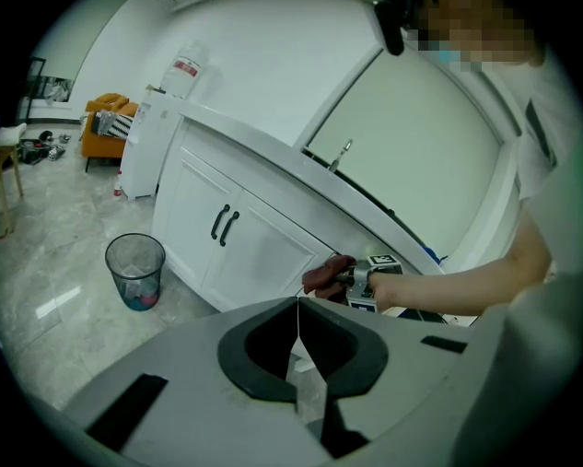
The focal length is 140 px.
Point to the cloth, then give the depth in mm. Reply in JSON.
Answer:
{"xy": [325, 272], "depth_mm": 315}

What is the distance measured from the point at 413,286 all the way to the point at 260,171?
401 mm

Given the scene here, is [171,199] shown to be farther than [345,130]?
No

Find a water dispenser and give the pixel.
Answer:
(149, 136)

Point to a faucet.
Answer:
(340, 153)

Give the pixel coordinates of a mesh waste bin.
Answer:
[136, 272]

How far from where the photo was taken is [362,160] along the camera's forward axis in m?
0.753

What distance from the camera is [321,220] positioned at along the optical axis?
32.4 centimetres

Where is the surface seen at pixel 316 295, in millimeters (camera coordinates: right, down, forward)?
(59, 147, 311)

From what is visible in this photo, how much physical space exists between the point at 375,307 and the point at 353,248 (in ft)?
0.524

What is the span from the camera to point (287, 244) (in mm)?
358

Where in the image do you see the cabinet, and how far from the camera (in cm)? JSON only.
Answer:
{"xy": [245, 245], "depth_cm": 38.4}

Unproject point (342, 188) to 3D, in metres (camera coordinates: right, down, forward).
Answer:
(0.101, -0.090, 0.260)

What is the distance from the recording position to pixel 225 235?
14.45 inches

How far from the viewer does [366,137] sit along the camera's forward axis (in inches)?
28.01

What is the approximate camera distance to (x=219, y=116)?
0.259 meters

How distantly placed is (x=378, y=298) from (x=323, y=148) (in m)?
0.881

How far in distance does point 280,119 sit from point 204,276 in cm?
86.2

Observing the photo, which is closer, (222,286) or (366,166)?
(222,286)

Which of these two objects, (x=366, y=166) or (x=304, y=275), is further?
(x=366, y=166)

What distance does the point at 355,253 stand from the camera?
33.1 centimetres

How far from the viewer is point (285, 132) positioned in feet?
2.179
